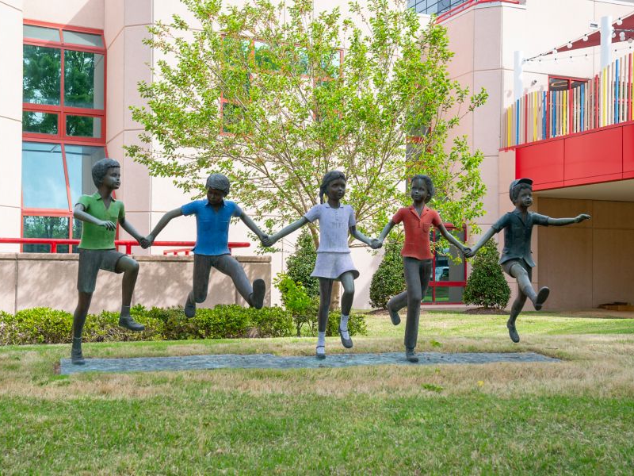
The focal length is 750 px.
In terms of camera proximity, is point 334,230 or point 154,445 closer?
point 154,445

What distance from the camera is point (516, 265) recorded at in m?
9.55

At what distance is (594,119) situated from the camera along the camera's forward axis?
18.9 m

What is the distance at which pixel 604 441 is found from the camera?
508cm

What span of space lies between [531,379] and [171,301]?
7835mm

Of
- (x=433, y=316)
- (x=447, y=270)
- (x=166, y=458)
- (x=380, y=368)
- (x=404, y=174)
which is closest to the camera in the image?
(x=166, y=458)

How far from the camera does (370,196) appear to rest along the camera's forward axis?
14971 millimetres

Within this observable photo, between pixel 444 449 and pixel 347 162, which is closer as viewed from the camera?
pixel 444 449

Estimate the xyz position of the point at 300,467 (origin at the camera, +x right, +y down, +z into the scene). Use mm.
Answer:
(-98, 1378, 4512)

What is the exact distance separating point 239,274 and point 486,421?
329 cm

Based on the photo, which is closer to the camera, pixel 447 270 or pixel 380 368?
pixel 380 368

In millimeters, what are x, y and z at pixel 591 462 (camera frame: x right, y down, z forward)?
(1702, 1388, 4647)

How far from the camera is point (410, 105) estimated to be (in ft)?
48.7

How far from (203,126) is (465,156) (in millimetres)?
5143

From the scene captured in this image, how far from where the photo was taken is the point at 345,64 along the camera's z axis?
1496 cm

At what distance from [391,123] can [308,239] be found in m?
5.41

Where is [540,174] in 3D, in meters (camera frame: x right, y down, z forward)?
(6.16, -1.74, 20.66)

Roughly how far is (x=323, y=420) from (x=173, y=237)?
44.3 ft

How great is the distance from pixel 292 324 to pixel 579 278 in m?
12.6

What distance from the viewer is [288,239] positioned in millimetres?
19973

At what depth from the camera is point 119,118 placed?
64.3 feet

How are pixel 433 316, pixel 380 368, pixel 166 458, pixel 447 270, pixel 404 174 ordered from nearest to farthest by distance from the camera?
pixel 166 458, pixel 380 368, pixel 404 174, pixel 433 316, pixel 447 270

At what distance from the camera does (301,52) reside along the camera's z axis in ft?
51.9
